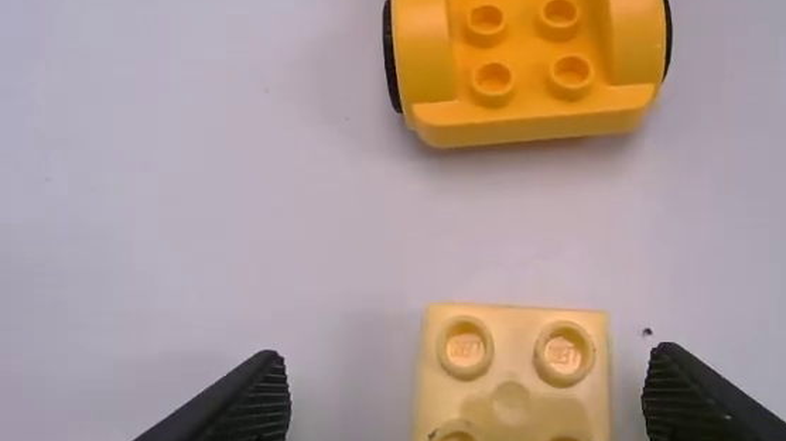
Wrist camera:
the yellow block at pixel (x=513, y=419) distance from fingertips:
1 cm
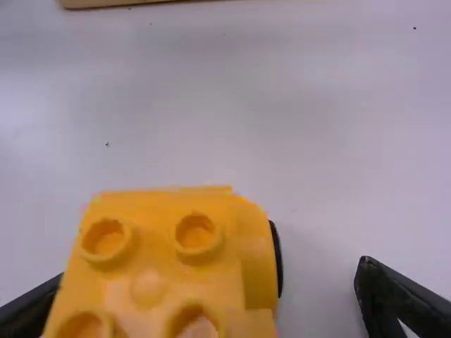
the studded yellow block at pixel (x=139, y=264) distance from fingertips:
4 cm
